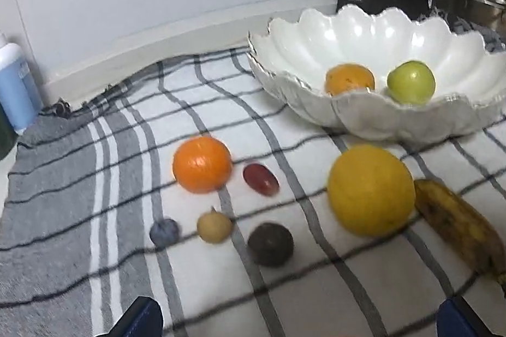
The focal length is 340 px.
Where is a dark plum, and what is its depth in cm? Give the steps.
Location: (270, 244)
Opposite edges: (263, 222), (279, 267)
Size in pixels = √((279 − 263)² + (267 − 222)²) = 48 px
Real size ≈ 2.9 cm
Depth = focal length × real size / size in pixels = 340 × 2.9 / 48 = 20.5 cm
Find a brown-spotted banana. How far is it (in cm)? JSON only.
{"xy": [464, 230], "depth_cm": 19.0}
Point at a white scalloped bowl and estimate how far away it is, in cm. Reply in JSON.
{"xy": [468, 63], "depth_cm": 35.0}
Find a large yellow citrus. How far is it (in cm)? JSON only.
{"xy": [370, 188], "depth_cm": 19.0}
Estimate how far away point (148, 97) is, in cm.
38.0
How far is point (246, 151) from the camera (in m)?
0.290
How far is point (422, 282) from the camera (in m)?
0.193
